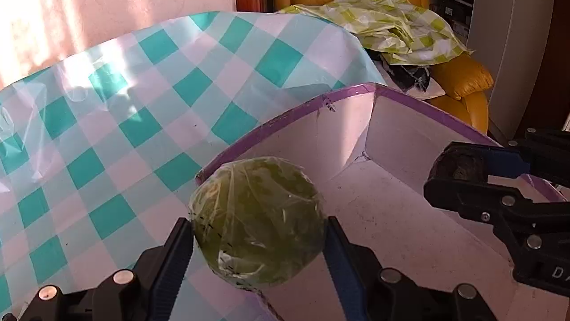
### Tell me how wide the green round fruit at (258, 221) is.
2.0 inches.

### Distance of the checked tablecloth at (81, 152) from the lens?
14.8 inches.

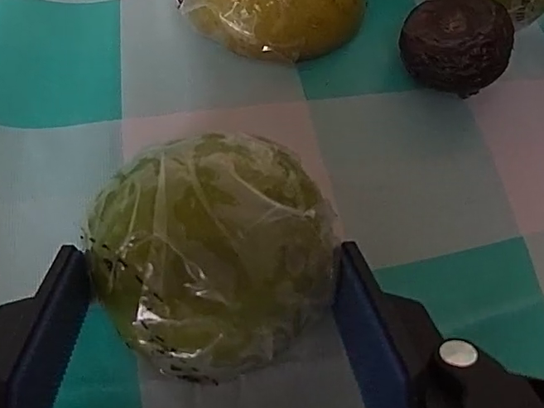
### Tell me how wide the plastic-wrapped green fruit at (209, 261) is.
2.1 inches.

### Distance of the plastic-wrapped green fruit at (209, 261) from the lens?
3.8 inches.

